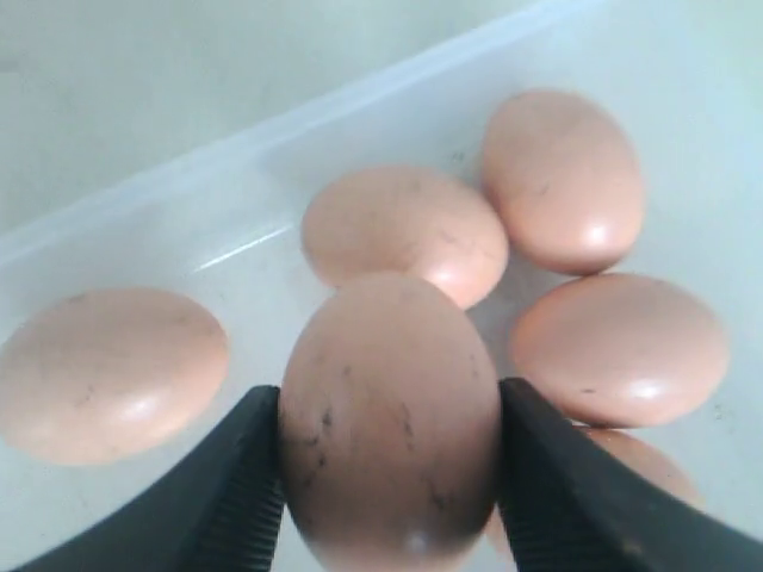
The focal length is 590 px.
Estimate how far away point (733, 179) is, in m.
0.211
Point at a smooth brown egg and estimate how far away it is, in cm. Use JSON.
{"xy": [624, 350], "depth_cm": 14.6}
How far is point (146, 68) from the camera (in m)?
0.193
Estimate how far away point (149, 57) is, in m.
0.194
